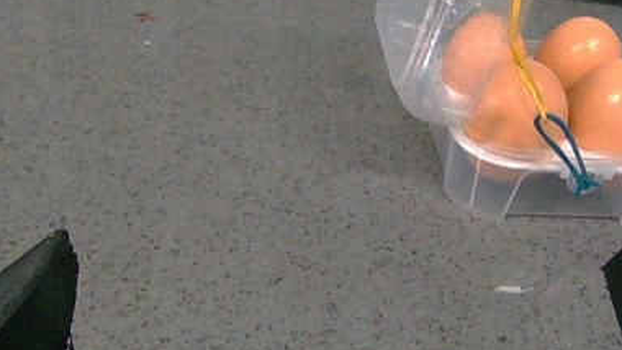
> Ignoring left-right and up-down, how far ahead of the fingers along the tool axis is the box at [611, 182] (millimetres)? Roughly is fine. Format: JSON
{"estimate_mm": 138}
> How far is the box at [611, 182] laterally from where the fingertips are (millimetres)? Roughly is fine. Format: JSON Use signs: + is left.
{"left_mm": -124}
